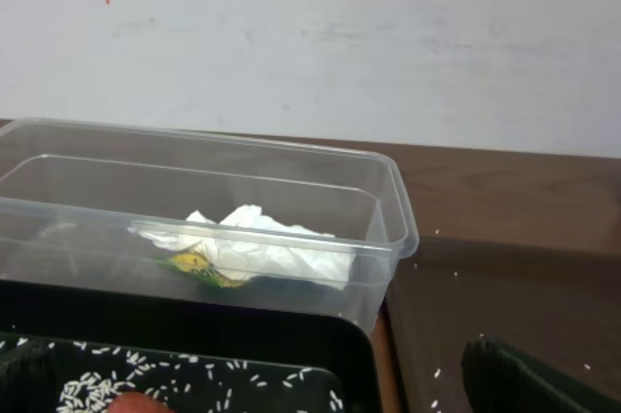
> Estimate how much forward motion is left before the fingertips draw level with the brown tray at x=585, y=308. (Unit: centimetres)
roughly 20.8 cm
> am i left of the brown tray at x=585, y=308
yep
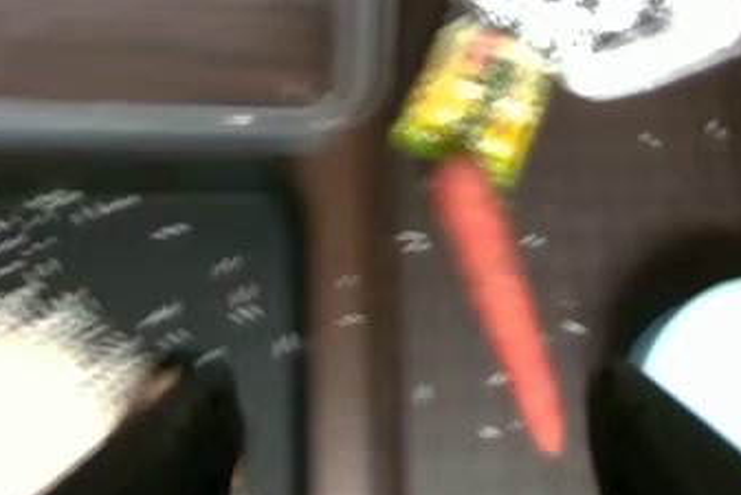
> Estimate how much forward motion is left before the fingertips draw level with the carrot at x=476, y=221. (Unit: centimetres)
roughly 18.9 cm
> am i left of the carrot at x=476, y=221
yep
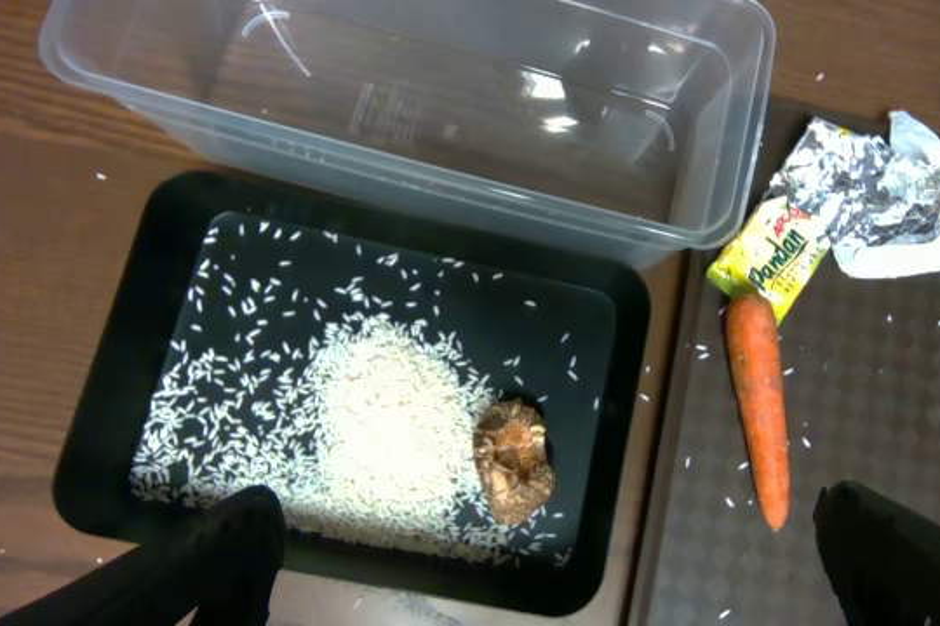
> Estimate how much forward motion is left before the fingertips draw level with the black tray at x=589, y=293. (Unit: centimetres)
roughly 24.2 cm
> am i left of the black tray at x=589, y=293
yep
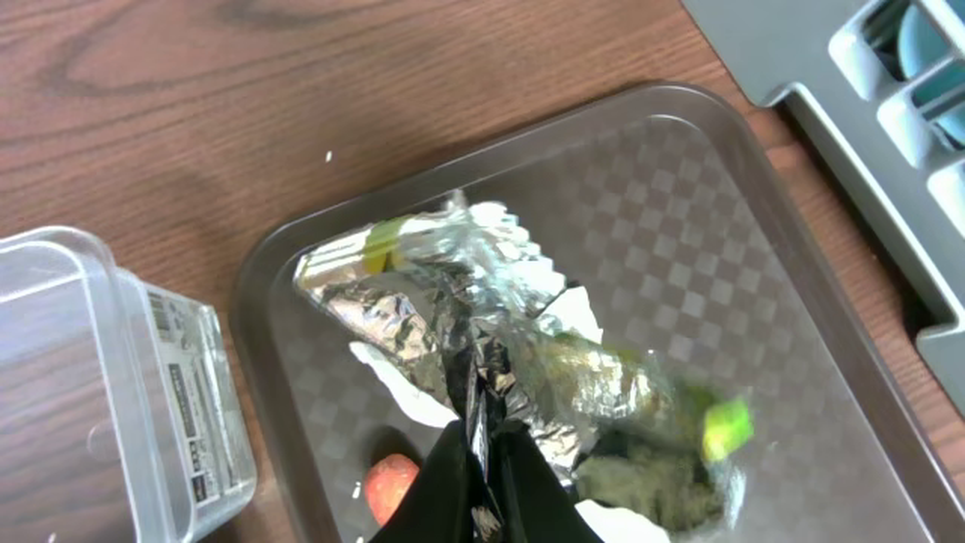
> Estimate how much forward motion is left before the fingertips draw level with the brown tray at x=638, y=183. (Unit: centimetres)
roughly 20.4 cm
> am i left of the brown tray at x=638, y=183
yep
